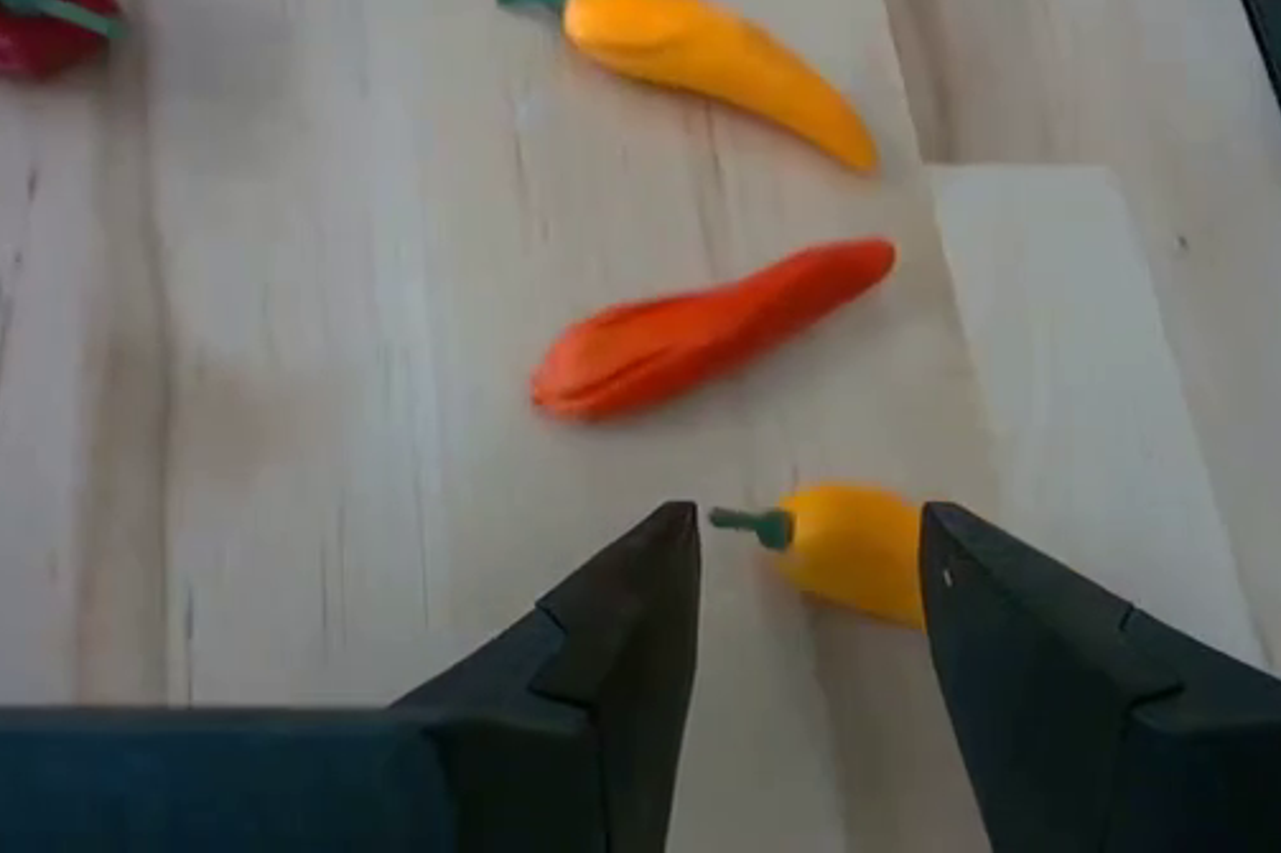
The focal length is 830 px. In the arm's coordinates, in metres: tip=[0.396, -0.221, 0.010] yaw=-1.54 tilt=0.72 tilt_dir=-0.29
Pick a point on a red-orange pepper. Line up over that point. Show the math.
Red-orange pepper: pixel (709, 329)
Spot straight below the gripper: (799, 554)
Offset right in the picture: about -0.014 m
Offset up in the picture: about 0.031 m
Picture right, in the arm's axes = (cos(yaw), sin(yaw)) = (cos(-1.54), sin(-1.54)) = (0.031, -1.000)
Picture up, in the arm's axes = (-sin(yaw), cos(yaw)) = (1.000, 0.031)
Move = offset right * picture right + offset up * picture up = -0.014 * (0.031, -1.000) + 0.031 * (1.000, 0.031) = (0.031, 0.015) m
New position = tip + move = (0.396, -0.221) + (0.031, 0.015) = (0.427, -0.206) m
Distance to move = sqrt(0.031^2 + 0.015^2) = 0.034 m
Lined up to begin with (within 0.02 m)? 0.034 >= 0.02, so no
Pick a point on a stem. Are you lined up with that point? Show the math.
Stem: pixel (778, 530)
Spot straight below the gripper: (799, 554)
Offset right in the picture: about -0.003 m
Offset up in the picture: about 0.003 m
Picture right, in the arm's axes = (cos(yaw), sin(yaw)) = (cos(-1.54), sin(-1.54)) = (0.031, -1.000)
Picture up, in the arm's axes = (-sin(yaw), cos(yaw)) = (1.000, 0.031)
Move = offset right * picture right + offset up * picture up = -0.003 * (0.031, -1.000) + 0.003 * (1.000, 0.031) = (0.003, 0.003) m
New position = tip + move = (0.396, -0.221) + (0.003, 0.003) = (0.399, -0.218) m
Distance to move = sqrt(0.003^2 + 0.003^2) = 0.004 m
Lined up (within 0.02 m)? 0.004 < 0.02, so yes
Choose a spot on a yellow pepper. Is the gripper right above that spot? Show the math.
Yellow pepper: pixel (846, 548)
Spot straight below the gripper: (799, 554)
Offset right in the picture: about 0.007 m
Offset up in the picture: about 0.001 m
Picture right, in the arm's axes = (cos(yaw), sin(yaw)) = (cos(-1.54), sin(-1.54)) = (0.031, -1.000)
Picture up, in the arm's axes = (-sin(yaw), cos(yaw)) = (1.000, 0.031)
Move = offset right * picture right + offset up * picture up = 0.007 * (0.031, -1.000) + 0.001 * (1.000, 0.031) = (0.001, -0.007) m
New position = tip + move = (0.396, -0.221) + (0.001, -0.007) = (0.397, -0.228) m
Distance to move = sqrt(0.001^2 + (-0.007)^2) = 0.007 m
Lined up (within 0.02 m)? 0.007 < 0.02, so yes
